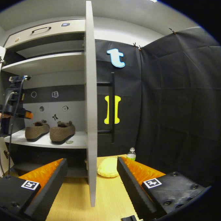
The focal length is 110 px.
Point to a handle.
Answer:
[41, 29]

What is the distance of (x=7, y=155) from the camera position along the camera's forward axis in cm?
30.4

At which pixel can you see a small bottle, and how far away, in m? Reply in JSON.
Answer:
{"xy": [131, 154], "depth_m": 0.667}

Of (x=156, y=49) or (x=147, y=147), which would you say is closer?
(x=156, y=49)

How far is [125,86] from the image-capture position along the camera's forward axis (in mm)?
1131

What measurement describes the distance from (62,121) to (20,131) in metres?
0.32

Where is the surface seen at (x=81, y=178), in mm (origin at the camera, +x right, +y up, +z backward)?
(-158, -492, -516)

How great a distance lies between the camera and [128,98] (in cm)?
115.5

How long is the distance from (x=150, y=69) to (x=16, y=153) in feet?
4.92

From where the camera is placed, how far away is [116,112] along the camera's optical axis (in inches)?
44.32

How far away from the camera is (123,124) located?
117.2 centimetres

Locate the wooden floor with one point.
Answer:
(76, 195)

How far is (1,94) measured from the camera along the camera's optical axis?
319mm

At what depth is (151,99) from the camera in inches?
42.48

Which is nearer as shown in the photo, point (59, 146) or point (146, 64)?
point (59, 146)

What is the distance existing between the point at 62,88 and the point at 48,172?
0.66 m

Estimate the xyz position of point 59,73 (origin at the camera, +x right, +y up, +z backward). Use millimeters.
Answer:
(-338, 295, -617)

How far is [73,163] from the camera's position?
20.44 inches

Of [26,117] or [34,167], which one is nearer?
[26,117]

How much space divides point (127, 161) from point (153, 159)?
1135 mm
